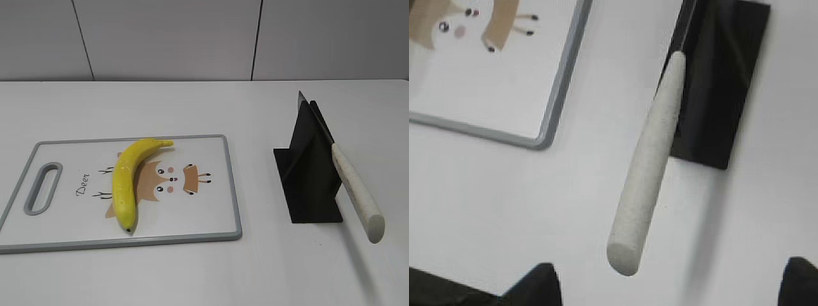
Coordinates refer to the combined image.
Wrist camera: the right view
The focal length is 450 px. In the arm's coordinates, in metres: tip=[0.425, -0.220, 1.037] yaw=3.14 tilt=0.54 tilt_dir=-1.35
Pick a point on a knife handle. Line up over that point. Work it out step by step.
Knife handle: at (647, 165)
Going straight down, the gripper lands at: (706, 262)
Gap right in the image ≈ -0.025 m
Gap up in the image ≈ 0.058 m
Image right, in the arm's axes = (cos(yaw), sin(yaw)) = (cos(3.14), sin(3.14)) = (-1.000, 0.002)
Image up, in the arm's axes = (-sin(yaw), cos(yaw)) = (-0.002, -1.000)
Move = gap right × image right + gap up × image up = -0.025 × (-1.000, 0.002) + 0.058 × (-0.002, -1.000) = (0.025, -0.058) m
Target = tip + move = (0.425, -0.220) + (0.025, -0.058) = (0.450, -0.278) m
Length of the move = √(0.025² + (-0.058)²) = 0.063 m
Lined up before the move (within 0.02 m)? 0.063 ≥ 0.02, so no
